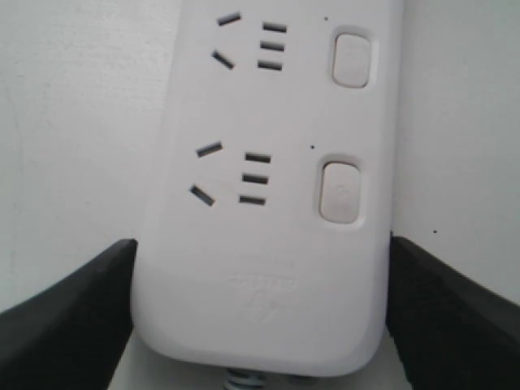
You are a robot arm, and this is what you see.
Is the fingertip distance to the power strip seen at column 261, row 274 shorter than 30 millimeters? (Y/N) Answer: Y.
